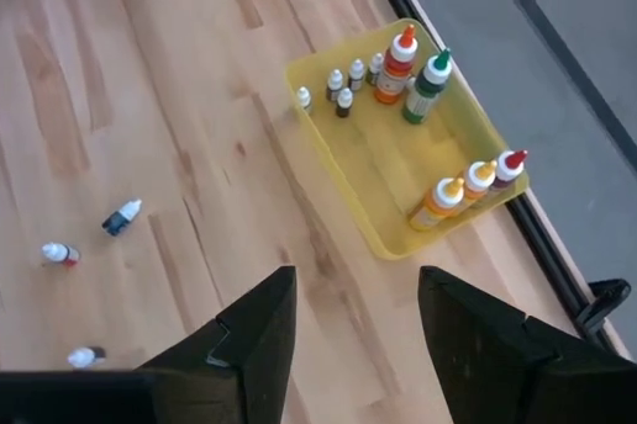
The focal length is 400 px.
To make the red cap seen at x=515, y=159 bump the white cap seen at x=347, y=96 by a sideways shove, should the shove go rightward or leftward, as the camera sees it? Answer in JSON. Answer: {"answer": "leftward"}
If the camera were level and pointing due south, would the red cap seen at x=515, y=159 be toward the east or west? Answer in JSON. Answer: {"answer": "west"}
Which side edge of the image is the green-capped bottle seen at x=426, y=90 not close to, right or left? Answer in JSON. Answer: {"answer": "left"}
